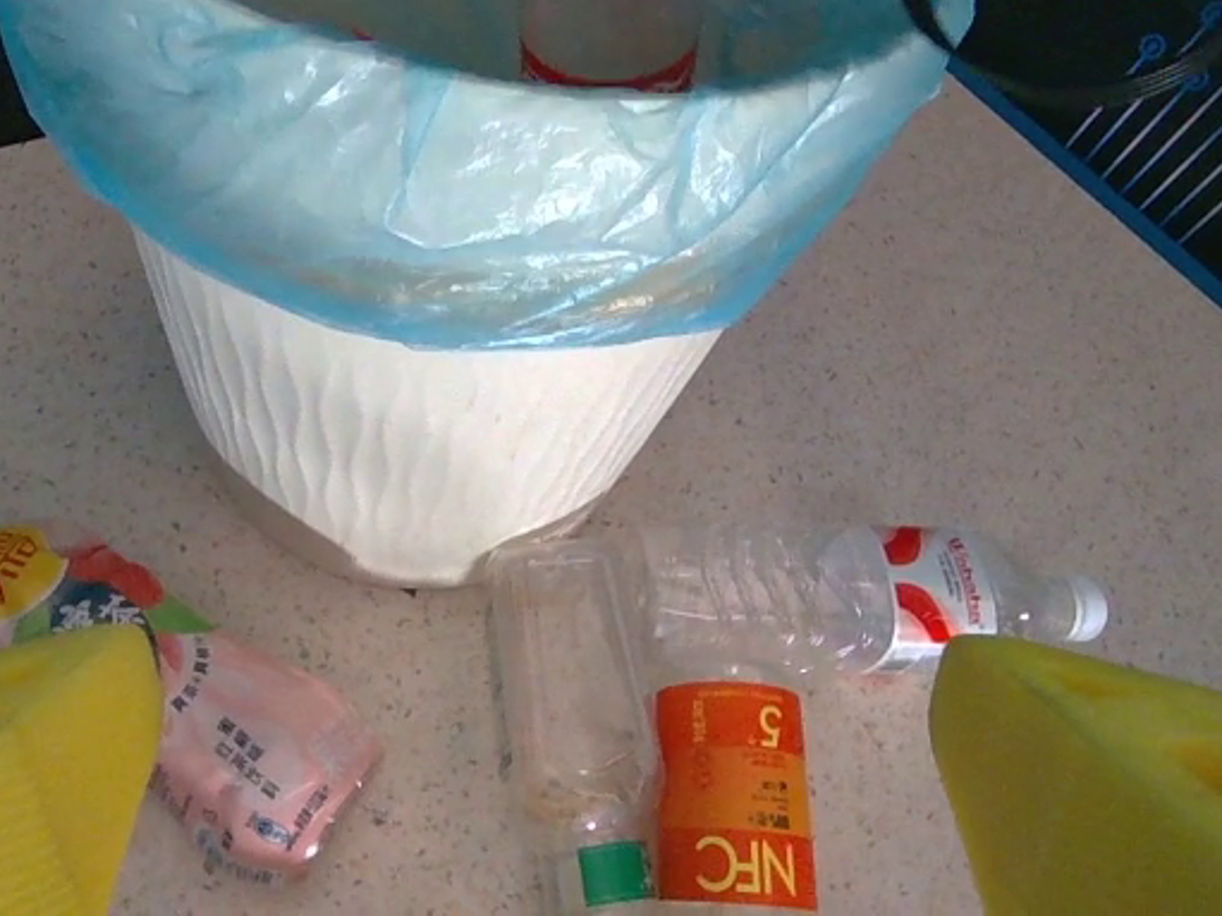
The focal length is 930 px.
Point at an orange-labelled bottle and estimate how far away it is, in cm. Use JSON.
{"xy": [732, 823], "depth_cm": 33.4}
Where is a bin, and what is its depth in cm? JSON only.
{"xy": [434, 414], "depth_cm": 27.9}
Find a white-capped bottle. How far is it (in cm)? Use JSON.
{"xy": [912, 596], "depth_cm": 39.6}
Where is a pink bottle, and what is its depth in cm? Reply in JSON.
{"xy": [254, 737], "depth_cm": 32.0}
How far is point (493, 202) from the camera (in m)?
0.19
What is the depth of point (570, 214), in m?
0.19
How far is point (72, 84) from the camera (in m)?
0.21
